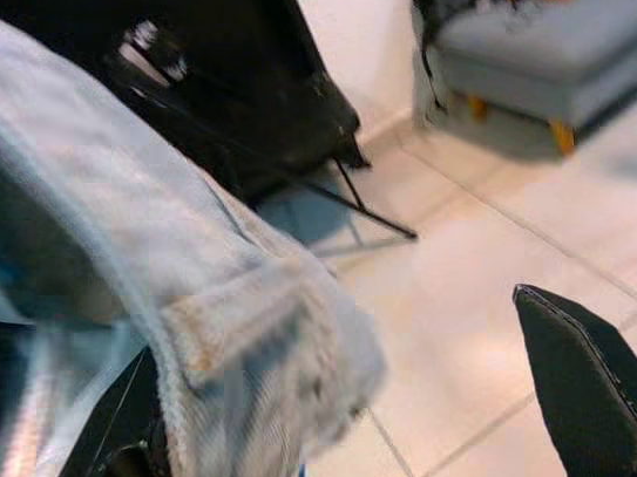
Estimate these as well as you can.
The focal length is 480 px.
Question: Can you measure the denim hem seen at 243,321 to the point at 141,34? A rough figure will do.
Answer: 1.05 m

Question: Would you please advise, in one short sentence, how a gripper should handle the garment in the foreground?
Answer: Pinch a thick fold of the fabric firmly and lift it slowly so it doesn't slip or snag.

Question: Can you estimate how far the point at 234,358 is from the point at 129,254? A rough figure will do.
Answer: 0.03 m

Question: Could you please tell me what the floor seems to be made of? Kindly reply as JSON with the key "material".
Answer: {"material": "tile"}

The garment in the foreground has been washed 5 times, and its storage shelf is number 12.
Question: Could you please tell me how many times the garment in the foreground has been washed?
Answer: 5 times

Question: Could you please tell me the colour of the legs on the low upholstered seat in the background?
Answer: Yellow-orange

